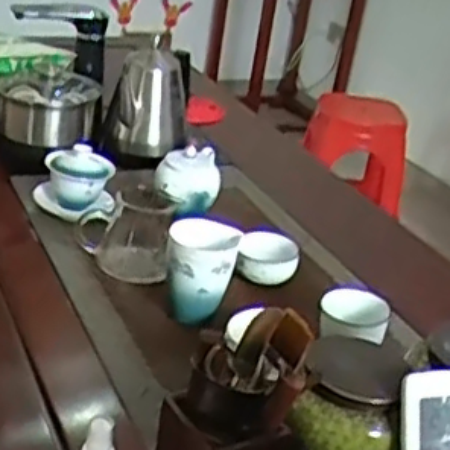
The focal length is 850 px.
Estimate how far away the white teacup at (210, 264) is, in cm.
95.4
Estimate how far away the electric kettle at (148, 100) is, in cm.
136.5
